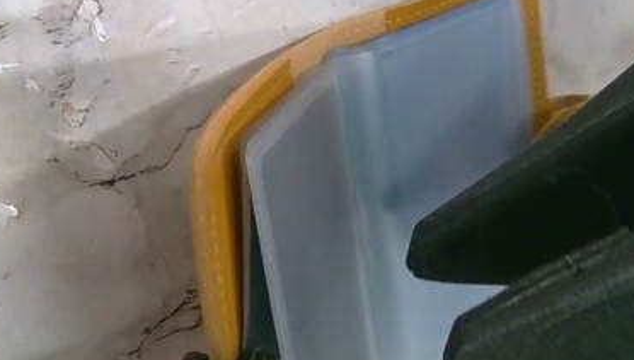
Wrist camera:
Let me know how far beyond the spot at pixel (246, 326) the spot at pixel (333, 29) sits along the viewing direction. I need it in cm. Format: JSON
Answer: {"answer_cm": 5.2}
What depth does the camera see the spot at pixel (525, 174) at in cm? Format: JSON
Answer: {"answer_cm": 15.6}
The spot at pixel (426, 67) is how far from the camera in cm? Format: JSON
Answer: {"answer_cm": 19.1}
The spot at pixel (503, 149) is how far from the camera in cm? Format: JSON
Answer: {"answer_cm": 21.6}
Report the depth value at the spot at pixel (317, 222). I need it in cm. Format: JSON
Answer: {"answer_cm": 15.9}
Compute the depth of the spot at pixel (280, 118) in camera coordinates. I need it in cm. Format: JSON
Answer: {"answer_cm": 14.3}
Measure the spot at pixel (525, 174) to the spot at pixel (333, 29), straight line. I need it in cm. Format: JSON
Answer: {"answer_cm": 6.1}
